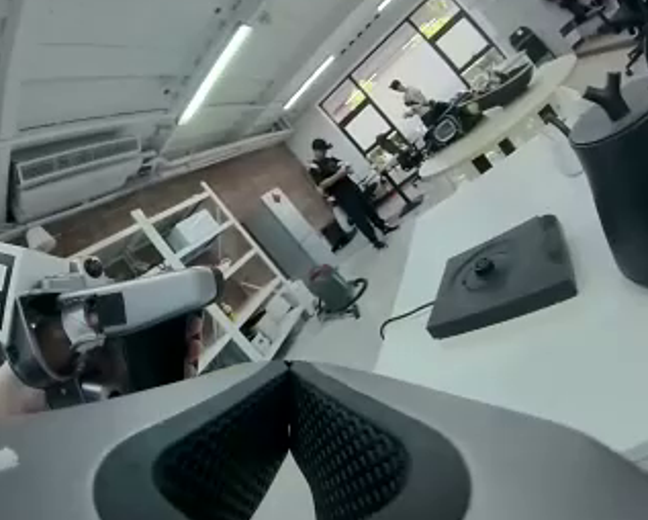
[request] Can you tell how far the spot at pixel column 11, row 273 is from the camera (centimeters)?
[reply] 14.2
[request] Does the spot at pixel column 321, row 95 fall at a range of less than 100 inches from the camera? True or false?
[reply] false
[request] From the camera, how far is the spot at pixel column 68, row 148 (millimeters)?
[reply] 2039
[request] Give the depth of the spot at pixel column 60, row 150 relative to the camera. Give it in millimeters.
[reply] 1957
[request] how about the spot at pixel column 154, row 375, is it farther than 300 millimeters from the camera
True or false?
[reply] false
